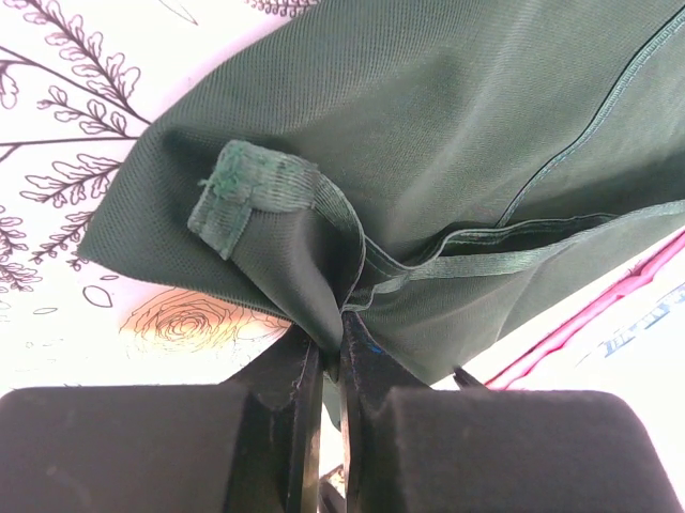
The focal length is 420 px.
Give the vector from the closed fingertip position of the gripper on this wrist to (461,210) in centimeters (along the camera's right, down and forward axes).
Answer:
(4.9, -3.7, 0.7)

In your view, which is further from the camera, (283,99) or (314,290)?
(314,290)

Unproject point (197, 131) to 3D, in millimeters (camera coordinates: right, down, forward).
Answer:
(-27, -25, 83)

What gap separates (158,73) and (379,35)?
44 millimetres

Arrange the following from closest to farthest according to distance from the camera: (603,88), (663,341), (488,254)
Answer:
(603,88) < (488,254) < (663,341)

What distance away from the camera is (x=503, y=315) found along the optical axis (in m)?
0.23

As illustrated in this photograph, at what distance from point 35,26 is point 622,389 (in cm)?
81.7

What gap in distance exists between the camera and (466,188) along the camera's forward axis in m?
0.15

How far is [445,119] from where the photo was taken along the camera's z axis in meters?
0.11

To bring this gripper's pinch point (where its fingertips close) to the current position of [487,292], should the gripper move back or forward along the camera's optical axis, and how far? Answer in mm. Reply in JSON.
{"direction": "forward", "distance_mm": 41}

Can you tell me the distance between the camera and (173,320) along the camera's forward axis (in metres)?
0.12

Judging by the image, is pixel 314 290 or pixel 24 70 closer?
pixel 24 70

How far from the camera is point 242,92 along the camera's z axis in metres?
0.08

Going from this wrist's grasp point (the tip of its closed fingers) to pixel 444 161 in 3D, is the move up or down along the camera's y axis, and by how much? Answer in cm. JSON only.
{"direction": "up", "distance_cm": 4.9}

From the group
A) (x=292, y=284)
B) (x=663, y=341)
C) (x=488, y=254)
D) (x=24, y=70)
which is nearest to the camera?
(x=24, y=70)

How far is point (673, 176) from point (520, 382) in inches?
10.47

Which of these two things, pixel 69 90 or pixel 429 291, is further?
pixel 429 291

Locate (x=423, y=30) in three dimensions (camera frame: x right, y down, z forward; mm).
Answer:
(19, -49, 89)

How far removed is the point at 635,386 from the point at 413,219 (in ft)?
2.32

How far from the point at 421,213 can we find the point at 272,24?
84mm

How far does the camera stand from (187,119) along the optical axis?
8.0 centimetres

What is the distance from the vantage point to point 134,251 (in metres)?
0.09

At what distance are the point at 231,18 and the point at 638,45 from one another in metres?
0.14

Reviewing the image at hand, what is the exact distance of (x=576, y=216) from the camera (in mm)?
201

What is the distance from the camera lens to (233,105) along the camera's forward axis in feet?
0.27

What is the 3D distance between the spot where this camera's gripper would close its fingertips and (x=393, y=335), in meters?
0.05

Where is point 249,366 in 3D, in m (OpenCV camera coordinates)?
(-0.018, 0.022, 0.088)
